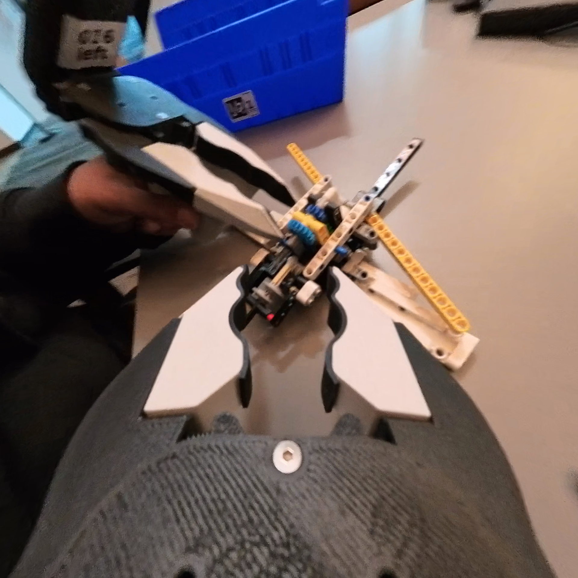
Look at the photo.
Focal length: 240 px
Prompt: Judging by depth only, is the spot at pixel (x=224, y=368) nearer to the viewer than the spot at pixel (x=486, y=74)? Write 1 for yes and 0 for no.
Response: 1

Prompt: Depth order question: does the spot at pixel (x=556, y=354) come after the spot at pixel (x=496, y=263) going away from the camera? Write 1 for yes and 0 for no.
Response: 0

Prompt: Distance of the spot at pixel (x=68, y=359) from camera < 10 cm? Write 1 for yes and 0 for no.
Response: 0

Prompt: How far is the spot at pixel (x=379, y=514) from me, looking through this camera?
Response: About 4.2 cm.

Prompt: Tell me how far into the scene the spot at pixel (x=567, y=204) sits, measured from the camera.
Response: About 17.9 cm.

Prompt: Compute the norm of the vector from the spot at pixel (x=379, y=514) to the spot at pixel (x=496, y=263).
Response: About 19.3 cm.

